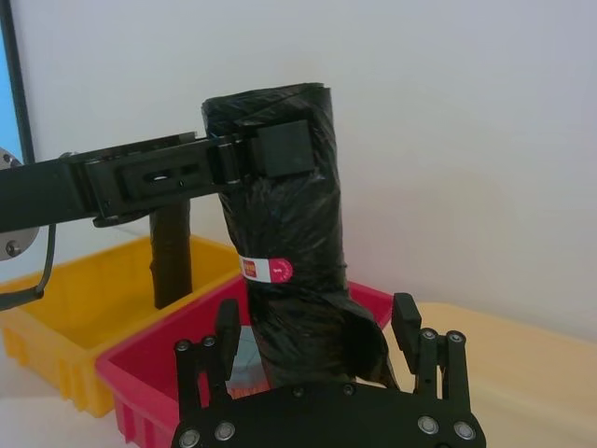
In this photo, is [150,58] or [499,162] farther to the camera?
[150,58]

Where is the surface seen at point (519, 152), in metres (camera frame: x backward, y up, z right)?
(-0.364, 0.072, 0.219)

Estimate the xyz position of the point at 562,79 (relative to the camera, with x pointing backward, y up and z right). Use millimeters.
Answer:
(-333, 132, 240)

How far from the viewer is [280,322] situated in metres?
0.162

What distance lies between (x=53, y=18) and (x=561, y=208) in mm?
775

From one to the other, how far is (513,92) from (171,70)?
0.448 m

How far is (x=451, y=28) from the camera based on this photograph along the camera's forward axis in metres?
0.371

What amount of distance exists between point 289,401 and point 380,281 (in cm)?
37.0

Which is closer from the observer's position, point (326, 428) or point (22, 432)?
point (326, 428)

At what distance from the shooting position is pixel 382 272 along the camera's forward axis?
1.513ft

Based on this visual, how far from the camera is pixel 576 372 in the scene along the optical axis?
321mm

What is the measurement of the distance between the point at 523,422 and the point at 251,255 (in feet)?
1.054

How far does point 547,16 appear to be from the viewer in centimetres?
32.9

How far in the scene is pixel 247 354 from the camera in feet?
0.911

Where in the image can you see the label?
[267,270]

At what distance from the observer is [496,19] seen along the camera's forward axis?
35.0 centimetres

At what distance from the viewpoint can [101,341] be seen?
1.324 ft
